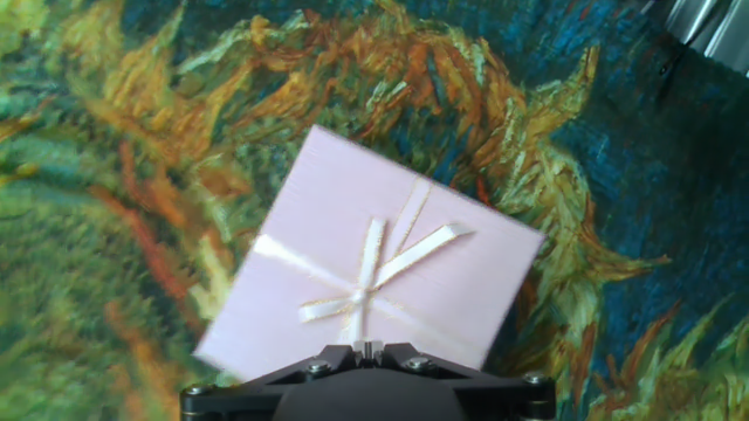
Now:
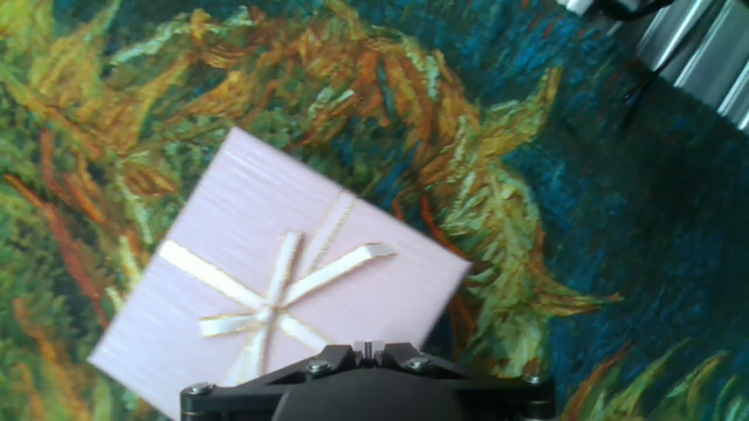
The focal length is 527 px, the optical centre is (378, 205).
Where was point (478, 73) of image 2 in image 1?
[521, 57]
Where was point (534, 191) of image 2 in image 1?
[582, 165]
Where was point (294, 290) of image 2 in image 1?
[383, 273]
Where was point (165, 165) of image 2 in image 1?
[237, 166]
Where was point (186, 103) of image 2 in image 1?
[252, 106]
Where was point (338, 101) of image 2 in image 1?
[393, 93]
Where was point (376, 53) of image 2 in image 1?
[425, 45]
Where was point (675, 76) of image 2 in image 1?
[705, 47]
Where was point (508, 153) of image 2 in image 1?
[555, 131]
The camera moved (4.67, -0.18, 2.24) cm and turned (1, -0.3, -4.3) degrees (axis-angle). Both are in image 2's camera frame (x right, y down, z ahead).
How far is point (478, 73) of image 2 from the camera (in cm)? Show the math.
Match in image 1: (521, 57)
Lens distortion: small
Without the rotation = (521, 57) rotated by (-1, 0.3, 4.3) degrees = (534, 78)
Parallax in x = 534 - 478 = 56 px
Pixels from centre = 534 - 378 = 156 px
Depth = (focal length × move right - pixels from centre × move ahead) / parallax = (527 × 4.67 - 156 × 2.24) / 56 = (2461.09 - 349.44) / 56 = 2111.65 / 56 = 37.7 cm
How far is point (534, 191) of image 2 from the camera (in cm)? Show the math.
Match in image 1: (582, 165)
Lens distortion: small
Without the rotation = (582, 165) rotated by (-1, 0.3, 4.3) degrees = (587, 190)
Parallax in x = 587 - 534 = 53 px
Pixels from centre = 587 - 378 = 209 px
Depth = (focal length × move right - pixels from centre × move ahead) / parallax = (527 × 4.67 - 209 × 2.24) / 53 = (2461.09 - 468.16) / 53 = 1992.93 / 53 = 37.6 cm
